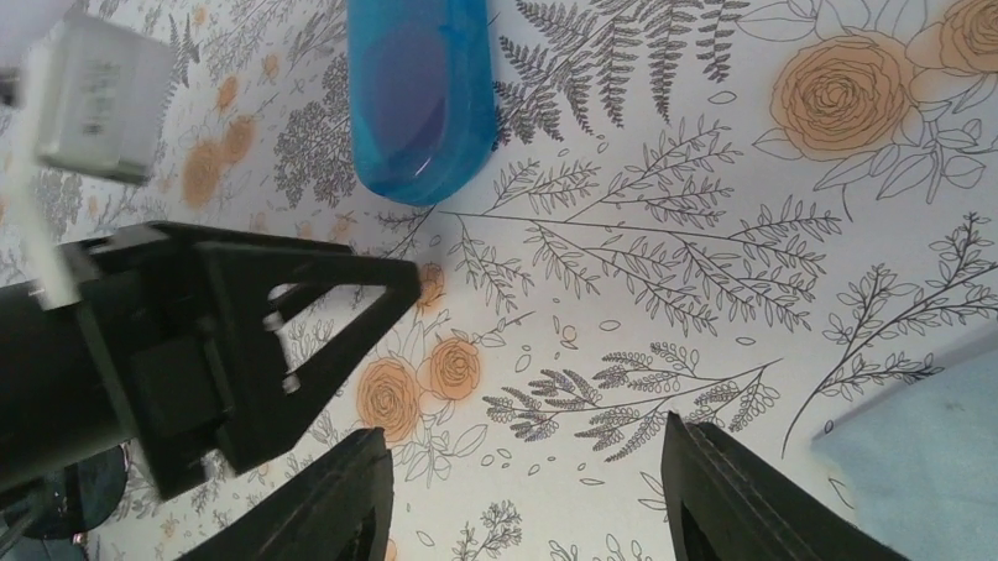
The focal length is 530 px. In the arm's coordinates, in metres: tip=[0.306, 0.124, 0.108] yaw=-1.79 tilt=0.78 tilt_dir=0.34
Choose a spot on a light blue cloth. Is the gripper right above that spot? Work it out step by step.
Light blue cloth: pixel (941, 455)
Going straight down, the gripper lands at: (679, 418)
Error right in the picture ≈ 0.070 m
Error up in the picture ≈ -0.008 m
Picture right, in the arm's axes = (cos(yaw), sin(yaw)) = (cos(-1.79), sin(-1.79)) = (-0.217, -0.976)
Picture up, in the arm's axes = (-sin(yaw), cos(yaw)) = (0.976, -0.217)
Move = error right · picture right + error up · picture up = 0.070 · (-0.217, -0.976) + (-0.008) · (0.976, -0.217) = (-0.023, -0.067) m
New position = tip + move = (0.306, 0.124) + (-0.023, -0.067) = (0.283, 0.057) m
Length of the move = √((-0.023)² + (-0.067)²) = 0.071 m
Lined up (within 0.02 m)? 0.071 ≥ 0.02, so no
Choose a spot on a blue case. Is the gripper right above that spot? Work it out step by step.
Blue case: pixel (421, 48)
Going straight down, the gripper lands at: (679, 418)
Error right in the picture ≈ -0.083 m
Error up in the picture ≈ 0.143 m
Picture right, in the arm's axes = (cos(yaw), sin(yaw)) = (cos(-1.79), sin(-1.79)) = (-0.217, -0.976)
Picture up, in the arm's axes = (-sin(yaw), cos(yaw)) = (0.976, -0.217)
Move = error right · picture right + error up · picture up = -0.083 · (-0.217, -0.976) + 0.143 · (0.976, -0.217) = (0.158, 0.050) m
New position = tip + move = (0.306, 0.124) + (0.158, 0.050) = (0.464, 0.174) m
Length of the move = √(0.158² + 0.050²) = 0.166 m
Lined up (within 0.02 m)? 0.166 ≥ 0.02, so no
